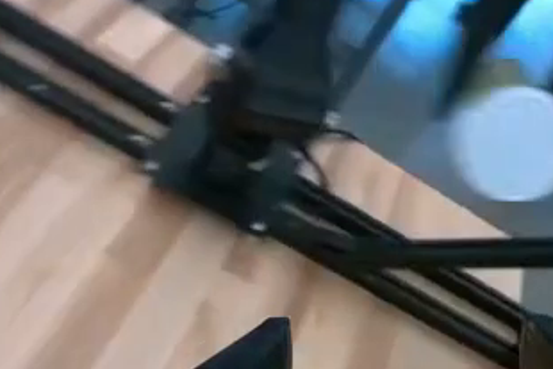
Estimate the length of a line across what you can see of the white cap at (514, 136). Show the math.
Real size ≈ 2.6 cm
Edges: (514, 86), (514, 200)
Size in pixels = 200 − 86 = 114 px
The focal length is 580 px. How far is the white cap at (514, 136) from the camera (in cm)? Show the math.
Depth = focal length × real size ÷ size in pixels = 580 × 2.6 ÷ 114 = 13.2 cm
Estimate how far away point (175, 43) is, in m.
0.632
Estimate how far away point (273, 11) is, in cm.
42.1
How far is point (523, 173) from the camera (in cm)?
13.3
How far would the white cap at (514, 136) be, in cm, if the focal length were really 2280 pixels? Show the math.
Depth = focal length × real size ÷ size in pixels = 2280 × 2.6 ÷ 114 = 52.0 cm
